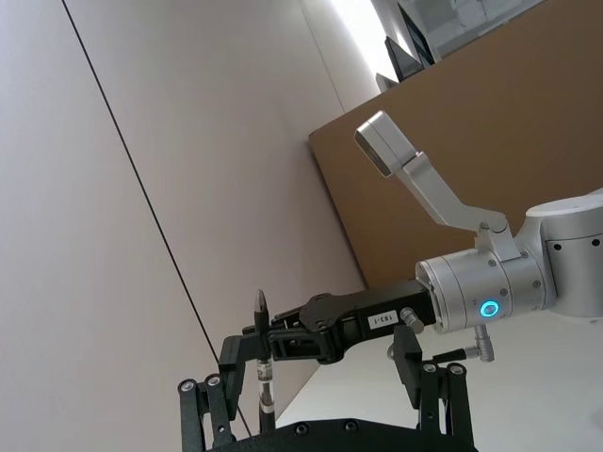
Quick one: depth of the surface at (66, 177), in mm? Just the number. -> 465
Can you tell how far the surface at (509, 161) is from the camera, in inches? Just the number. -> 32.0
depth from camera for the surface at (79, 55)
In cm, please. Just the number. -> 53.8
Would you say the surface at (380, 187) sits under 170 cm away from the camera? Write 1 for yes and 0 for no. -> 1
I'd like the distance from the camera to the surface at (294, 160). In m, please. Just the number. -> 0.983
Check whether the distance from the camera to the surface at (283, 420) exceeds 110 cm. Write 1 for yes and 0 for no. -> 0
